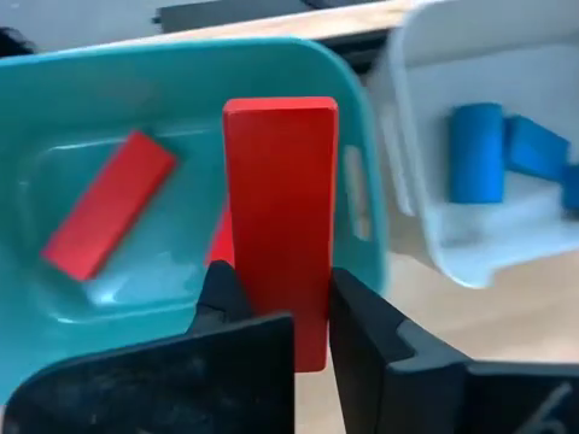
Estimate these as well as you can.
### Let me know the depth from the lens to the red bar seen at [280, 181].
88 millimeters

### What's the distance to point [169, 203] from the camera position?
242 millimeters

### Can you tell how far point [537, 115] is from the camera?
270 millimeters

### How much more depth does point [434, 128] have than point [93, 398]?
223 millimeters

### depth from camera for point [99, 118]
224 millimeters

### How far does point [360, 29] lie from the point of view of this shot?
255 millimeters

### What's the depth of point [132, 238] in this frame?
240 millimeters

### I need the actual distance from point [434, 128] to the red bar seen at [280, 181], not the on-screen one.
207 millimeters

